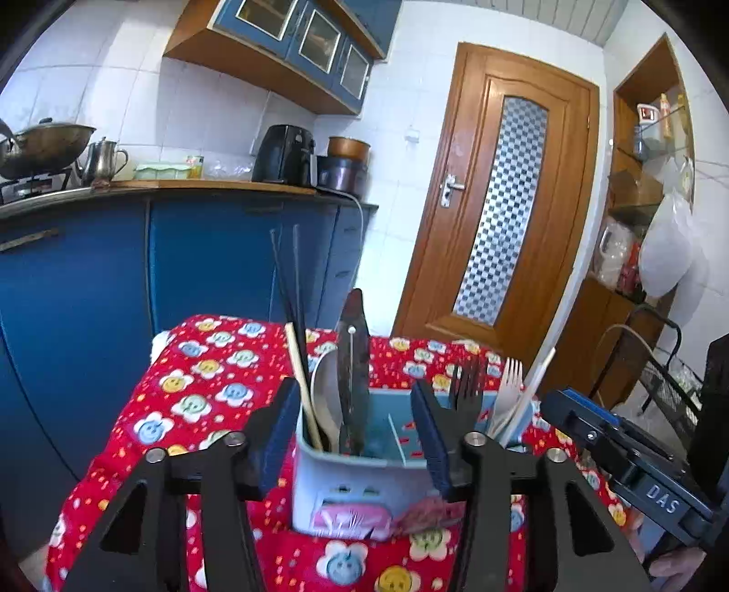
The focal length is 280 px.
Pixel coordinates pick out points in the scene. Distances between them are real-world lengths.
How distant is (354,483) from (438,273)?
1.440 metres

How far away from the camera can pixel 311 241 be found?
1.086m

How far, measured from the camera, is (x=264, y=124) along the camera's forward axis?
1.149 meters

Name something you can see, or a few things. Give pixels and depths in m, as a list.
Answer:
- red flowered tablecloth (205,401): 0.261 m
- light-blue utensil caddy (346,487): 0.139 m
- dark metal spoon (353,364): 0.157 m
- black fork (465,387): 0.198 m
- white stick (524,401): 0.205 m

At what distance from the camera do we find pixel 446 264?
4.738 feet

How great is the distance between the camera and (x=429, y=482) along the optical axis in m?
0.141

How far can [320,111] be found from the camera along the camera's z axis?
4.528ft

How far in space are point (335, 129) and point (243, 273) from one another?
1.221m

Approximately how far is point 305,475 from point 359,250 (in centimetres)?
150.9

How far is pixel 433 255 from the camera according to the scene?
57.26 inches

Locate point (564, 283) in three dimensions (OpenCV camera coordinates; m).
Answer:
(1.102, -0.155, 1.205)

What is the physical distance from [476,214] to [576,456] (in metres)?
1.286

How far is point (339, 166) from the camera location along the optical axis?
1277mm

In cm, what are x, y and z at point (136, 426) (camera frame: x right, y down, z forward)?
(-21.6, 11.1, 19.4)

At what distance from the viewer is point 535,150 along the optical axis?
1073 mm

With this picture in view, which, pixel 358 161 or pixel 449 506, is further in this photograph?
pixel 358 161

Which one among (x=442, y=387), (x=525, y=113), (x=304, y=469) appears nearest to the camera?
(x=304, y=469)

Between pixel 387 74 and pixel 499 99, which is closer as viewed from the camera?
pixel 499 99
